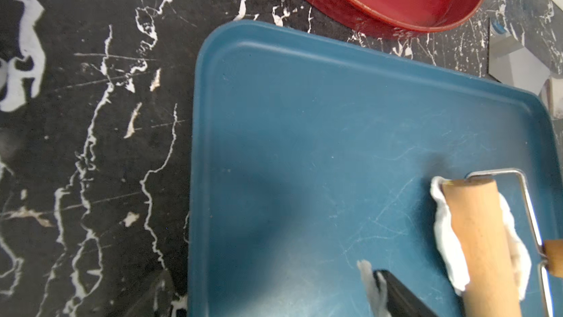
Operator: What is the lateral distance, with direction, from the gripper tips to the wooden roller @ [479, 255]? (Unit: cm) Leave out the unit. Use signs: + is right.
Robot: 15
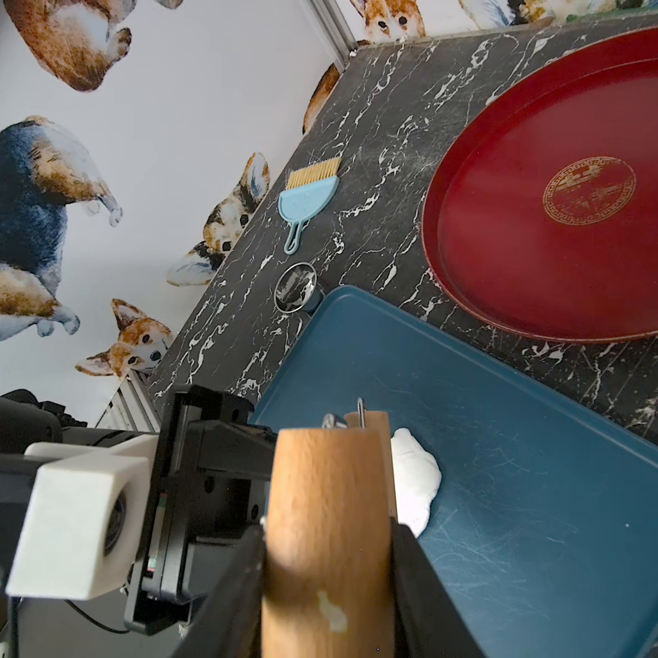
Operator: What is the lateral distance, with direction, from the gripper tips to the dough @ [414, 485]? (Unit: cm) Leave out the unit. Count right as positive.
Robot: 7
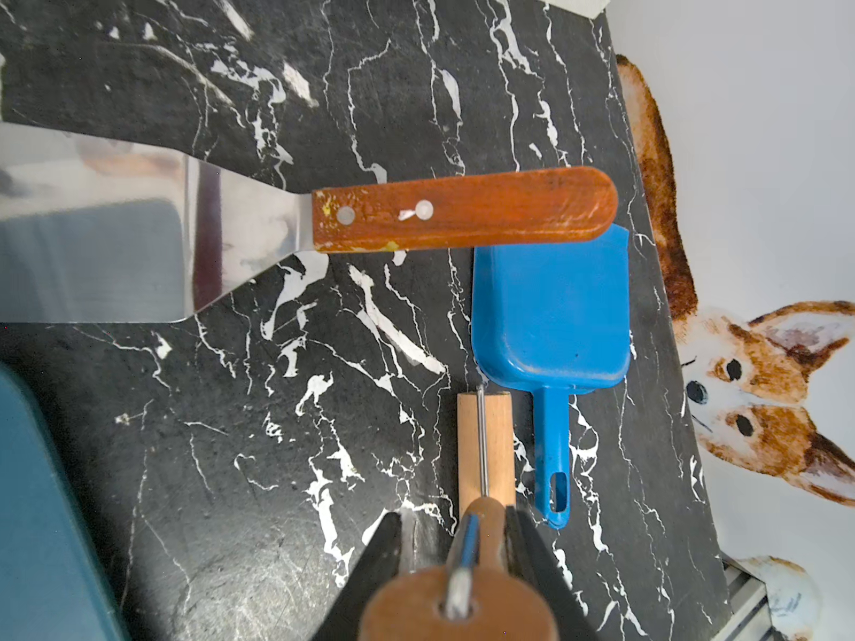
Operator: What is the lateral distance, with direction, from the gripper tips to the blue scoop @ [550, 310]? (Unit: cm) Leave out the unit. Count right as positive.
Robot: 5
